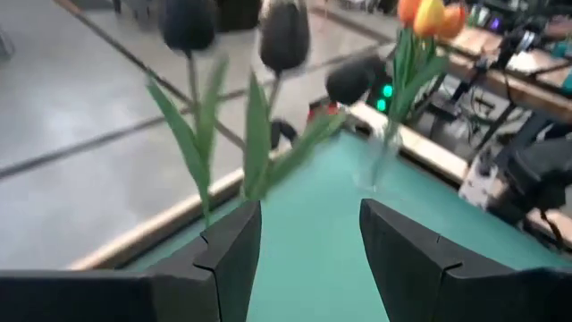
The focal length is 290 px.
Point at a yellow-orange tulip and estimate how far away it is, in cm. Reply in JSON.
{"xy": [430, 16], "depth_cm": 34.6}
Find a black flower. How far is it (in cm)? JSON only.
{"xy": [284, 43], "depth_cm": 17.9}
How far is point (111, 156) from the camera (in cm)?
163.4
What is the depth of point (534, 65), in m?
1.362
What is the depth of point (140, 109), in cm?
200.4
